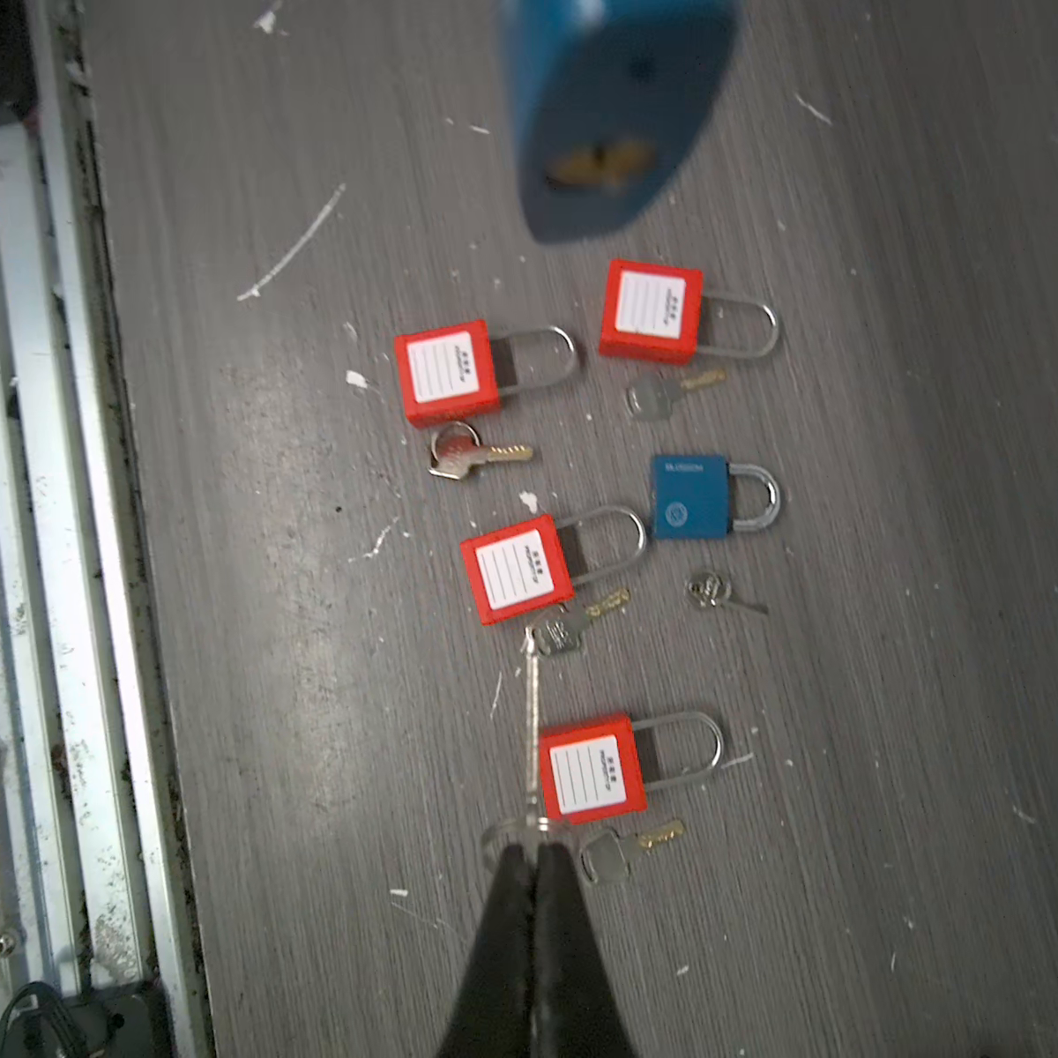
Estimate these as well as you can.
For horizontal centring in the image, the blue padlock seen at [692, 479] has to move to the left.
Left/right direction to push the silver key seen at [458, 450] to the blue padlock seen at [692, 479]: right.
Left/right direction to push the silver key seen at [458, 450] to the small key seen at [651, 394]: right.
